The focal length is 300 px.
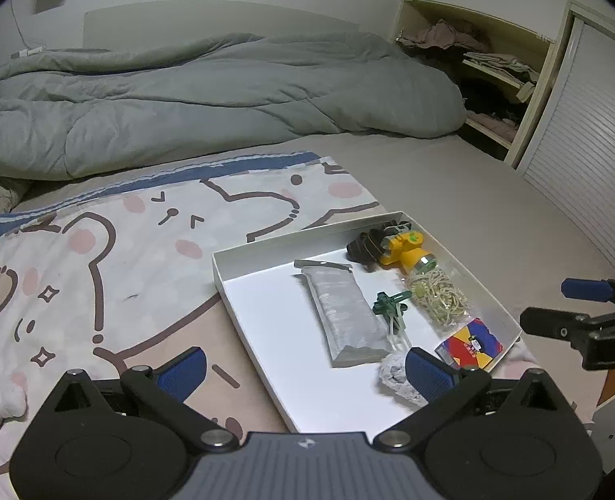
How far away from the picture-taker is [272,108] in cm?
69.9

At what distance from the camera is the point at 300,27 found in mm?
1013

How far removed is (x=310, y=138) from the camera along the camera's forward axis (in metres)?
0.788

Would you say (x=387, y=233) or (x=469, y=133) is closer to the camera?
(x=387, y=233)

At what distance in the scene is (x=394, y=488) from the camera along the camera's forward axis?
0.039 metres

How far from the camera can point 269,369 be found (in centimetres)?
28.5

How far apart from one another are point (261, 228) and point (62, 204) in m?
0.403

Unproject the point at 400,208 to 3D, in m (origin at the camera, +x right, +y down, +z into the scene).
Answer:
(0.191, -0.086, 0.596)

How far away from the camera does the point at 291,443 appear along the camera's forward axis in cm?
5.3

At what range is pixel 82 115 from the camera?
19.03 inches

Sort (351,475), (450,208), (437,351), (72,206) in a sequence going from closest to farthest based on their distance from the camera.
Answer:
(351,475), (437,351), (72,206), (450,208)

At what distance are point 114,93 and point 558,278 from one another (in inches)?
45.29

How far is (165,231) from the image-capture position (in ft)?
1.318

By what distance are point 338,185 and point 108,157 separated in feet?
1.575

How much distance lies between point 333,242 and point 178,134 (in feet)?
1.406

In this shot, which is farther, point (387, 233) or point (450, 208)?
point (450, 208)

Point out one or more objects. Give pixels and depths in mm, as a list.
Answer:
- shallow white tray (290, 243): 388 mm
- grey pouch (343, 312): 327 mm
- bear-print blanket (104, 247): 353 mm
- brown strap (363, 247): 412 mm
- colourful card (472, 342): 325 mm
- crumpled wad (394, 375): 270 mm

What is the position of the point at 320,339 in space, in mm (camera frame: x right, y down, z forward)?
(15, 99, 323)
